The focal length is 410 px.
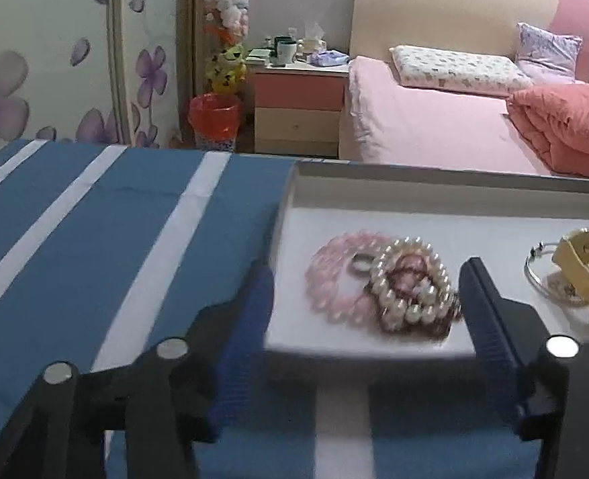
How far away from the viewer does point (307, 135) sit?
1988mm

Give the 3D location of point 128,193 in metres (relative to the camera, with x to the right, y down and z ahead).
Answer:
(-0.161, -0.039, 0.375)

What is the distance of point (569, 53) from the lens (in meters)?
1.726

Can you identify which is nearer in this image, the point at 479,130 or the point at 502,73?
the point at 479,130

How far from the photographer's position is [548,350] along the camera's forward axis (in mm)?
68

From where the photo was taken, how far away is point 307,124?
195.5cm

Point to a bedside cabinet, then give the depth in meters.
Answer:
(299, 106), 1.906 meters

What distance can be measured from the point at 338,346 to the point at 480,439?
0.099 meters

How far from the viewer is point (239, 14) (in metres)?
1.804

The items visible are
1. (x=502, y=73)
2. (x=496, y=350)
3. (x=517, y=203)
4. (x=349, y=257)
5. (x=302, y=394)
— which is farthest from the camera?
(x=502, y=73)

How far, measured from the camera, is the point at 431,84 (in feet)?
5.376

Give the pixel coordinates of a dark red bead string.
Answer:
(433, 329)

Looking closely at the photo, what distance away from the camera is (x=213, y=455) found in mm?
184

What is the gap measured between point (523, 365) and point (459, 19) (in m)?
2.243

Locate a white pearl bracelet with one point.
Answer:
[410, 276]

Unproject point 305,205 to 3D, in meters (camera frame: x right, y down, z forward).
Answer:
(0.009, -0.029, 0.360)

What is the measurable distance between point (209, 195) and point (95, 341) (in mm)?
183

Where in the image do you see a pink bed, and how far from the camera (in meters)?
(436, 125), 1.324 meters

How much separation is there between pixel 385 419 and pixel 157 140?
186.6cm

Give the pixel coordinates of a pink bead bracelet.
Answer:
(332, 267)

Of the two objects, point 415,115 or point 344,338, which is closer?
point 344,338

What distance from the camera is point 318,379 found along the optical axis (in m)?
0.212

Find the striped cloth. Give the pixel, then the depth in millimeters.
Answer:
(66,267), 286 millimeters
